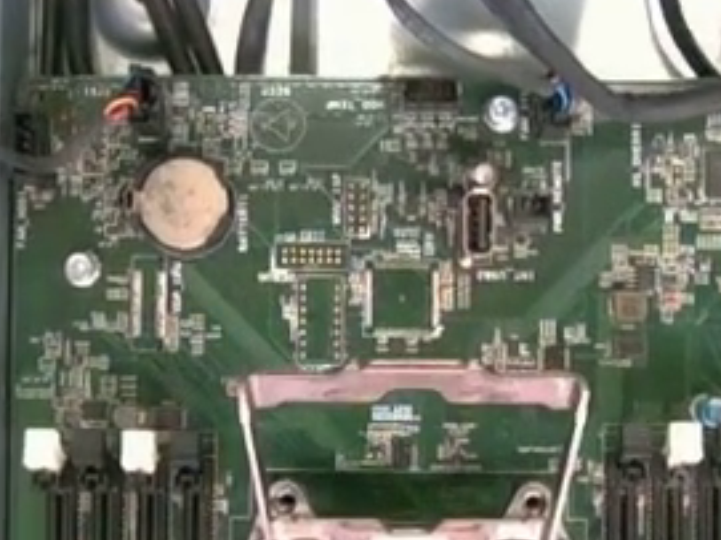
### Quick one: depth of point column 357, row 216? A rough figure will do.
24cm.

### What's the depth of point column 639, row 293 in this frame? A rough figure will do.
23cm.

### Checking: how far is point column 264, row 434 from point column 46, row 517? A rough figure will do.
5cm.

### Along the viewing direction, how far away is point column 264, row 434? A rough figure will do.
23cm.

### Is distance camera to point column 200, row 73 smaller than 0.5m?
Yes.

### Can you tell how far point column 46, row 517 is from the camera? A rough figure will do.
23cm.

